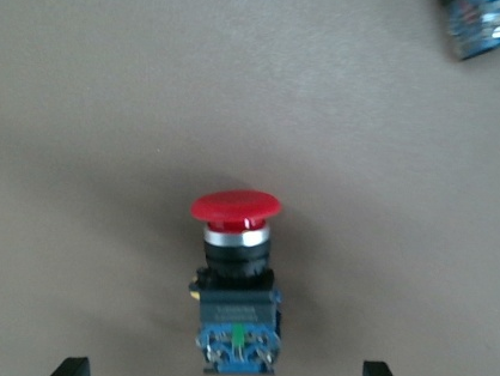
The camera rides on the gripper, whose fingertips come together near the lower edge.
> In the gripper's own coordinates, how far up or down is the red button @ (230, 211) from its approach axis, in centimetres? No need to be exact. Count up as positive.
5
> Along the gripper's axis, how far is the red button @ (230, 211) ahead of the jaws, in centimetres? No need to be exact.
3
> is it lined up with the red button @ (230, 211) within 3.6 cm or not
No
